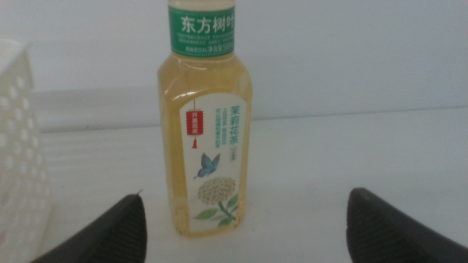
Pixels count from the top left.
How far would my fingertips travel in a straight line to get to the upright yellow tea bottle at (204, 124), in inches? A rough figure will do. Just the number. 4
